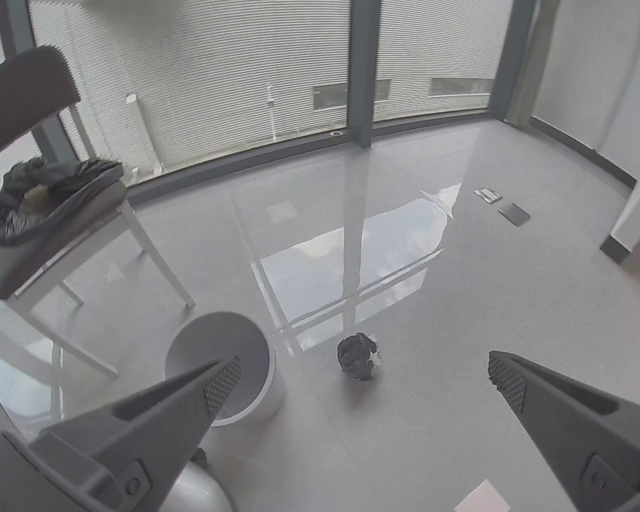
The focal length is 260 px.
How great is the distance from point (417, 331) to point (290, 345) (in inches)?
14.21

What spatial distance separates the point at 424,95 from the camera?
1.478 m

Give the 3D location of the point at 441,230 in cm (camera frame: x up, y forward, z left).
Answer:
(9.8, 96.4, -48.0)

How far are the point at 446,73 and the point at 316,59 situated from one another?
3.228 ft

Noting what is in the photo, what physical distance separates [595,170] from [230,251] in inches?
100.76

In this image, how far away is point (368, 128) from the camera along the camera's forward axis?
1333 mm

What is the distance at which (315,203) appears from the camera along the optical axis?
3.591ft

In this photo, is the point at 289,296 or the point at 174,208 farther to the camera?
the point at 174,208

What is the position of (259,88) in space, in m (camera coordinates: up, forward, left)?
(0.788, 1.108, 0.315)

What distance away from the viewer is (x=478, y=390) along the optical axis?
22.69 inches

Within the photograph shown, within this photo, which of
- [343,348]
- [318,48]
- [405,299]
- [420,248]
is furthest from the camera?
[318,48]

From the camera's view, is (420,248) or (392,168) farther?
(392,168)

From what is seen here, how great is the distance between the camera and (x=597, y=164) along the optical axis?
1328 millimetres

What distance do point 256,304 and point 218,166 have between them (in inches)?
30.25

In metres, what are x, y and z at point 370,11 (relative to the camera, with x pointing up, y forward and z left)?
(1.110, 0.874, -0.192)

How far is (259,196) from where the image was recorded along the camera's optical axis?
114.4 centimetres

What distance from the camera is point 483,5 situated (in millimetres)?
1082

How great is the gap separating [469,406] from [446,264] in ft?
1.566

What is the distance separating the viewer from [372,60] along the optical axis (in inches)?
41.65

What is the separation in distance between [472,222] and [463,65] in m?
1.360

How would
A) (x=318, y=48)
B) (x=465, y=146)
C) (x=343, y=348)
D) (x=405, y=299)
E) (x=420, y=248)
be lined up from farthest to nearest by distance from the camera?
(x=465, y=146), (x=318, y=48), (x=420, y=248), (x=405, y=299), (x=343, y=348)

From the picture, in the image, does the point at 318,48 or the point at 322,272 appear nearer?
the point at 322,272

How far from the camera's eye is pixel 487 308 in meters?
0.729
